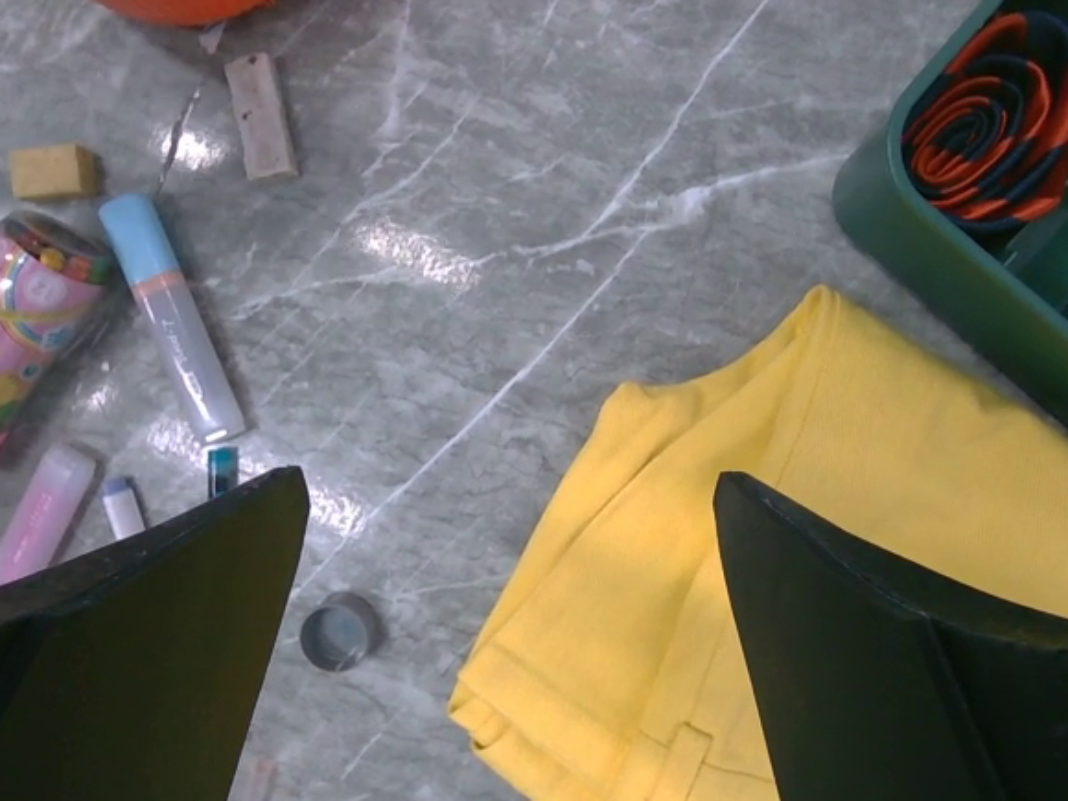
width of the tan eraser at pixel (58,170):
1 in.
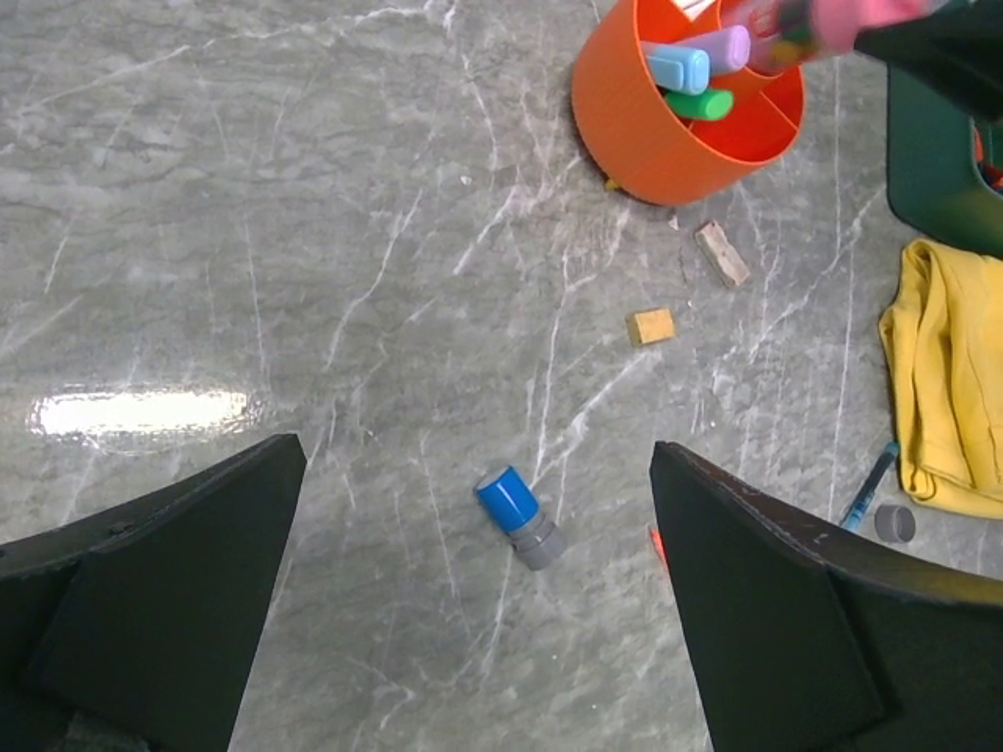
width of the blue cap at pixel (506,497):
1 in.
